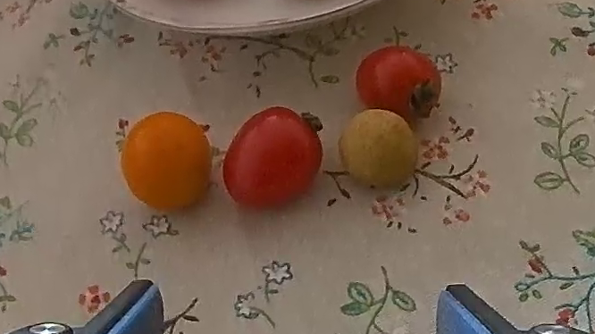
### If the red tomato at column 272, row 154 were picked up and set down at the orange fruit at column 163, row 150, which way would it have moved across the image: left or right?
left

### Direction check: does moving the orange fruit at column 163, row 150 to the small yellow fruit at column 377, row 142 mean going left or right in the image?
right

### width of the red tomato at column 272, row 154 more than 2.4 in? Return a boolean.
false

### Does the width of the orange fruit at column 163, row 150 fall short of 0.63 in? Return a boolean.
false

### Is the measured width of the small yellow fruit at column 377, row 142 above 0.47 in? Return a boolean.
true

